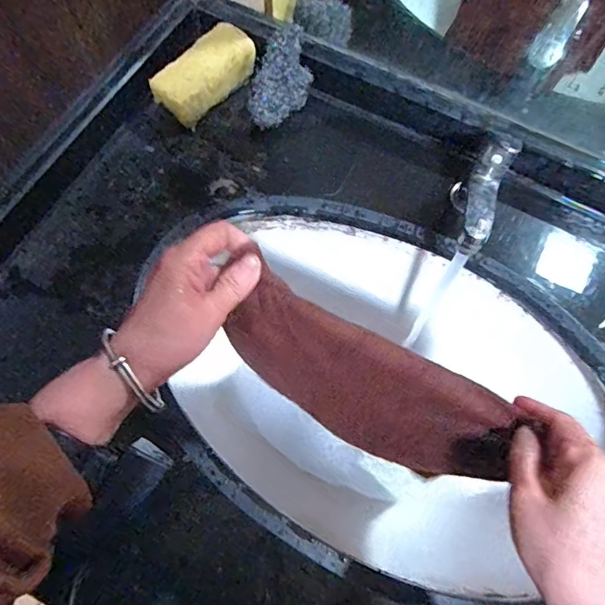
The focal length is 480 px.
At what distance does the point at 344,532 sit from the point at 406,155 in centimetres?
40.7

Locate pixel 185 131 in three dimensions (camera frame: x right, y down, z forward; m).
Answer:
(-0.132, -0.193, 0.537)

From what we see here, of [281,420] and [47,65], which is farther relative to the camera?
[281,420]

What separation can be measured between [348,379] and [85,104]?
0.38 metres

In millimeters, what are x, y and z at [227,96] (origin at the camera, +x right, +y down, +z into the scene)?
(-85, -232, 535)

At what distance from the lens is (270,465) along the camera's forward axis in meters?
0.54

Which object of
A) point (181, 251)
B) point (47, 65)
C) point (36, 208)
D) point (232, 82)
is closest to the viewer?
point (181, 251)

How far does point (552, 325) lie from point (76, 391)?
434mm

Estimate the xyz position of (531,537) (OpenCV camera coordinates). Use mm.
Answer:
(130, 134, 271)

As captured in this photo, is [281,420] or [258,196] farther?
[281,420]

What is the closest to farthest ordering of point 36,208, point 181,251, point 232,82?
point 181,251 → point 36,208 → point 232,82

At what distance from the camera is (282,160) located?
524 millimetres

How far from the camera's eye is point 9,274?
1.549 feet

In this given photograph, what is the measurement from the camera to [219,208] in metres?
0.50

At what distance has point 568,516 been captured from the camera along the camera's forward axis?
26.4cm

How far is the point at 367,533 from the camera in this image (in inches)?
19.57

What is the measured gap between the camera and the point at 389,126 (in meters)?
0.52

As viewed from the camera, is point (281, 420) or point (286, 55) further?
point (281, 420)

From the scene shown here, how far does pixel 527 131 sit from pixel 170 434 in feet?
1.48

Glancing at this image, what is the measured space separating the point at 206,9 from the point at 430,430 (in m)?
0.52

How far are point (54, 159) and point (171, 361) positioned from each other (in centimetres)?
30.9

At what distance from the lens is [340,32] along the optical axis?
0.55 m

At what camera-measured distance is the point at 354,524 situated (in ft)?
1.66
